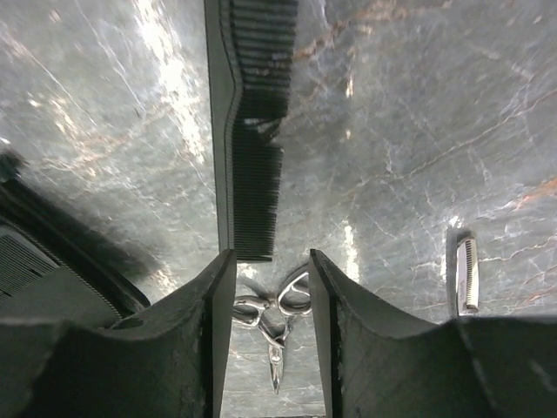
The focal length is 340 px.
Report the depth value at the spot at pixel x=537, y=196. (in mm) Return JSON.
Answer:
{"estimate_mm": 149}
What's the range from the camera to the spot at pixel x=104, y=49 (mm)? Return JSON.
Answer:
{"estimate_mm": 112}
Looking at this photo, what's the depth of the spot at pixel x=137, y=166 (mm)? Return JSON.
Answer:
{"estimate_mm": 143}
